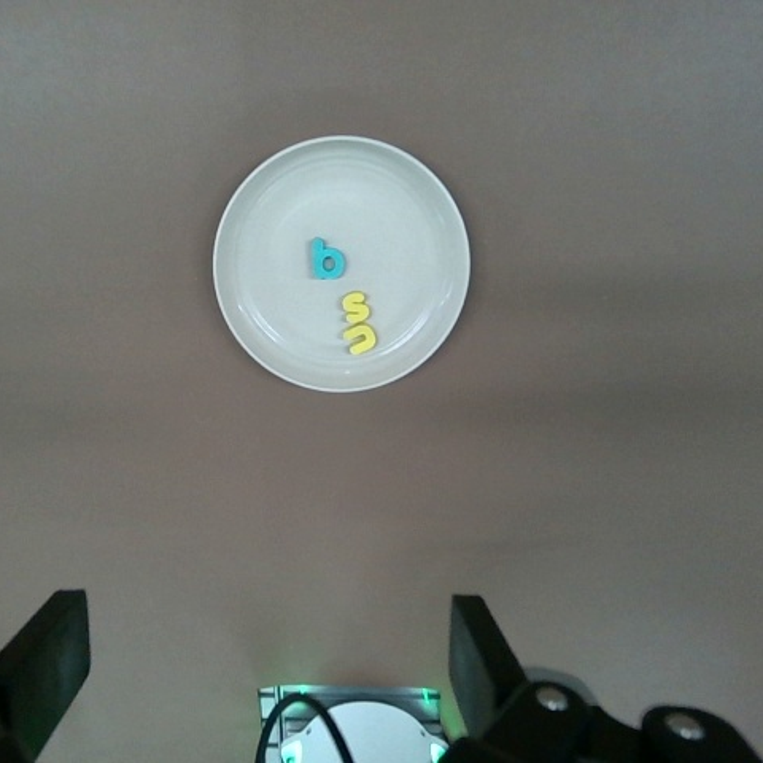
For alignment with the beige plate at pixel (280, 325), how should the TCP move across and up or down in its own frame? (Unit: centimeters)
left 1.5 centimeters, up 6.8 centimeters
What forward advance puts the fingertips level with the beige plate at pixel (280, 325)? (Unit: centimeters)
36.0 centimeters
